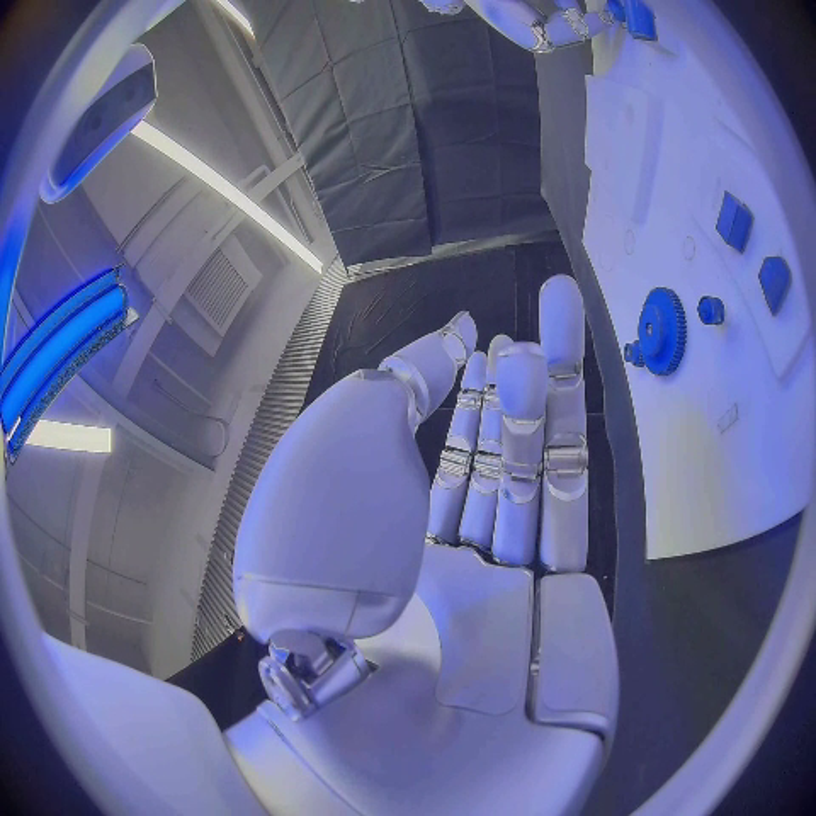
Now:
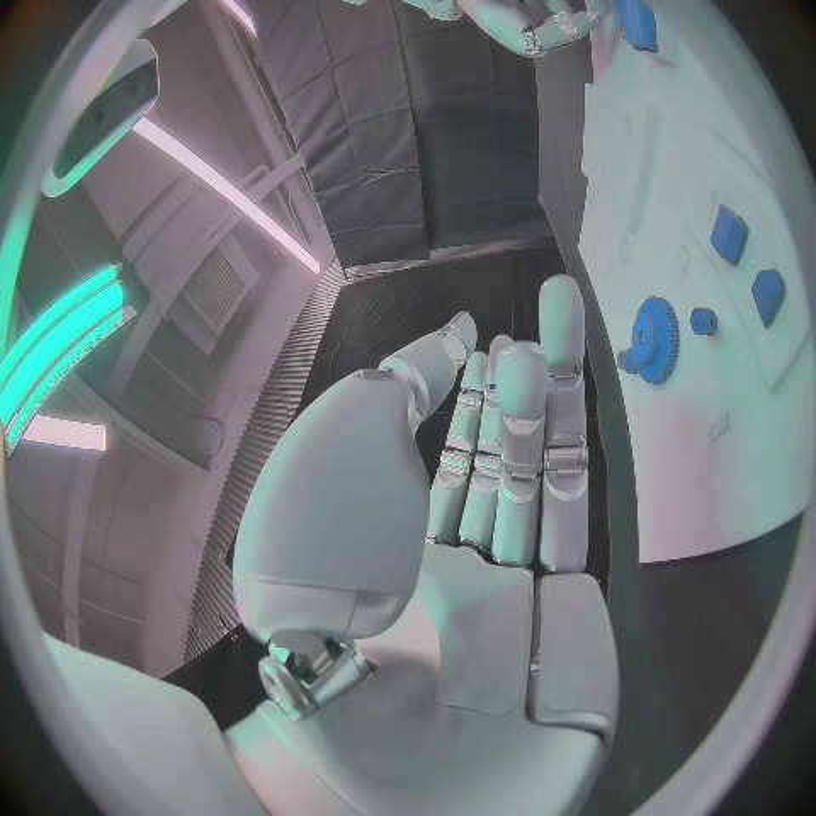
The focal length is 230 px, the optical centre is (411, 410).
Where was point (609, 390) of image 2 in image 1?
[615, 383]
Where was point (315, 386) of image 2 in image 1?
[318, 385]
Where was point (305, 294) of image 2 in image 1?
[308, 293]
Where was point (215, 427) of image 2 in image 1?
[219, 427]
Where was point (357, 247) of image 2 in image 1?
[359, 244]
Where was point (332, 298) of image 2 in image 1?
[335, 296]
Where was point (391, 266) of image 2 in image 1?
[394, 262]
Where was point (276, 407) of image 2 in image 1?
[279, 406]
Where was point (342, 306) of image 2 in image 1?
[345, 305]
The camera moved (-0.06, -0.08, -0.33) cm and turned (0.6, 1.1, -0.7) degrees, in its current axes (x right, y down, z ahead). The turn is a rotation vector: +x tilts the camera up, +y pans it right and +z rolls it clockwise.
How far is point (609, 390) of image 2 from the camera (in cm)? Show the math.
Same point in image 1: (615, 383)
Lens distortion: too large to triangulate
Depth by eye: about 24.3 cm
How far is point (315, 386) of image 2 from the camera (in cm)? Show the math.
Same point in image 1: (318, 385)
Lens distortion: small
With the camera's turn undone = (318, 385) rotated by (-0.6, -1.1, 0.7) degrees = (313, 386)
Shift in x = 313 - 315 = -2 px, too small to triangulate
Depth by eye: about 120.6 cm
